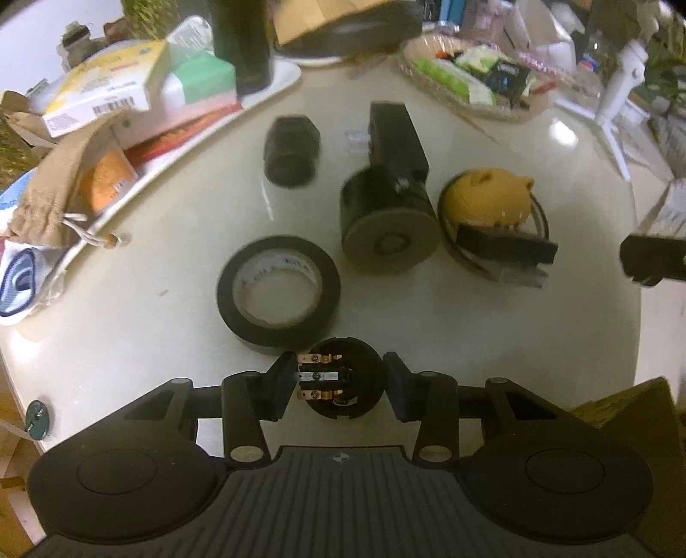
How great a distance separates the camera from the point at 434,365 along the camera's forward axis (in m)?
0.183

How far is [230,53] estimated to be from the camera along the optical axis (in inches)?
10.23

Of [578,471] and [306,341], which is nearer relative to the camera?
[578,471]

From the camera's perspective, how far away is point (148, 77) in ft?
0.606

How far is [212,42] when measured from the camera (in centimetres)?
25.4

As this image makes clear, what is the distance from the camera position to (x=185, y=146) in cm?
24.0

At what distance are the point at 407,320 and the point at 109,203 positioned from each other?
242 millimetres

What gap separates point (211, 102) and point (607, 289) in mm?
421

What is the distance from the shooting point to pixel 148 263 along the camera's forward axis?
0.678 ft

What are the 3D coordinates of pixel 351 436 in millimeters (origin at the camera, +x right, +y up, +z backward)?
(7, -83, -162)

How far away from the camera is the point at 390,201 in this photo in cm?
16.2

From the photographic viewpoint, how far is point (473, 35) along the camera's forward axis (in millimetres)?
385

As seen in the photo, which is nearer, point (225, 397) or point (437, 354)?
point (225, 397)

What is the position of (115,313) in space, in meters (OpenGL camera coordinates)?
(-0.159, -0.020, -0.186)

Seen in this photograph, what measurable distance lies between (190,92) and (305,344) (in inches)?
10.11

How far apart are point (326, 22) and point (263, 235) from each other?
0.288m

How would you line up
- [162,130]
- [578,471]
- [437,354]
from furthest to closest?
1. [162,130]
2. [437,354]
3. [578,471]

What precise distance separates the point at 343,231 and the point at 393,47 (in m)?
0.372

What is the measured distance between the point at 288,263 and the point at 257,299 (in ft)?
0.099

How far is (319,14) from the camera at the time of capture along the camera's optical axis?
0.270 meters

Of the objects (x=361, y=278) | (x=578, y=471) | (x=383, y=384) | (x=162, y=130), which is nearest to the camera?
(x=578, y=471)

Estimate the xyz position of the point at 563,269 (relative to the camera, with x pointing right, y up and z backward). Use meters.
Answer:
(0.190, 0.014, -0.222)

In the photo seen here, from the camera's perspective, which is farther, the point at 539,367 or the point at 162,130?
the point at 162,130
